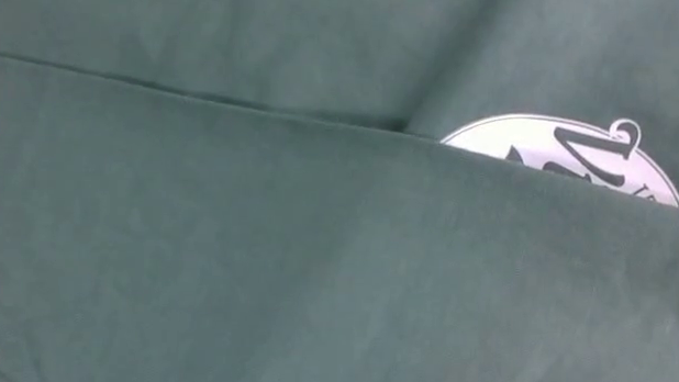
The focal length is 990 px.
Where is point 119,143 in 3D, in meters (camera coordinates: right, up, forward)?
(-0.071, 0.015, 0.319)

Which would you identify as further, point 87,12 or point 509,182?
point 87,12

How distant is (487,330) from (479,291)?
1.1cm

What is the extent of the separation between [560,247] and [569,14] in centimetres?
7.1

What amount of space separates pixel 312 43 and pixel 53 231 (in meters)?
0.10

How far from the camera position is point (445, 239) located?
0.28m

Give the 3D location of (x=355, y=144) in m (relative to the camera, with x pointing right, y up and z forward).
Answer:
(0.005, 0.014, 0.296)

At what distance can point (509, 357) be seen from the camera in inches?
10.32

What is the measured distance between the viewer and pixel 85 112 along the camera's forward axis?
327 mm

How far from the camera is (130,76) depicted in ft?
1.08

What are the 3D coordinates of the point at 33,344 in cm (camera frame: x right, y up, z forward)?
(-9.3, -4.7, 30.2)

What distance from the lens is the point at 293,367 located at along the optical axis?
275mm

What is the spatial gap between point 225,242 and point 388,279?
5.1 centimetres

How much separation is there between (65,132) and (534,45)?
0.15m

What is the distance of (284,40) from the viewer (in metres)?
0.32

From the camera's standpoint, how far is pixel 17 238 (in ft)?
1.04

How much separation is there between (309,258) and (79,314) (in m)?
0.07

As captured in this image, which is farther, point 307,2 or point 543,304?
point 307,2

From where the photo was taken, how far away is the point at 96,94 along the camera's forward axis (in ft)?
1.07

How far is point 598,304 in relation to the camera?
0.26 m
